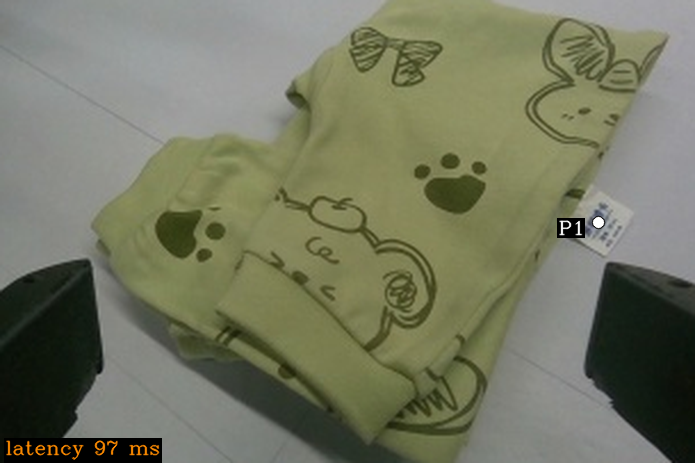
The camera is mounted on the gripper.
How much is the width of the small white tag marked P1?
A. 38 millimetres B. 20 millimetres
B.
